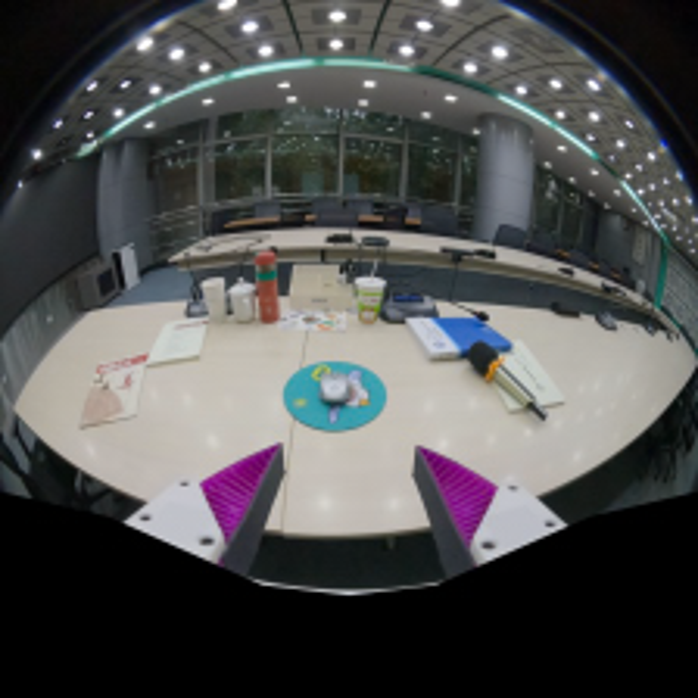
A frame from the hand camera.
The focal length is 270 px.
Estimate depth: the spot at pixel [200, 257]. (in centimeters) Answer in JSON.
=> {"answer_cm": 179.4}
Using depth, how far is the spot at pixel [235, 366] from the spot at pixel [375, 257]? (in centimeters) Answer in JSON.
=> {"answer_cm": 151.5}
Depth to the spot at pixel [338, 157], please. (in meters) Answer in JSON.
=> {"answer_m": 4.254}
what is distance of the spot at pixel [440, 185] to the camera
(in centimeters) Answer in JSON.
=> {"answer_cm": 478.1}
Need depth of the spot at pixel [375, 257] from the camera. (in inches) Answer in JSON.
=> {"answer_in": 74.9}
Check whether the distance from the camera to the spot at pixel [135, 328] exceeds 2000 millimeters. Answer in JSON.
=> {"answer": false}
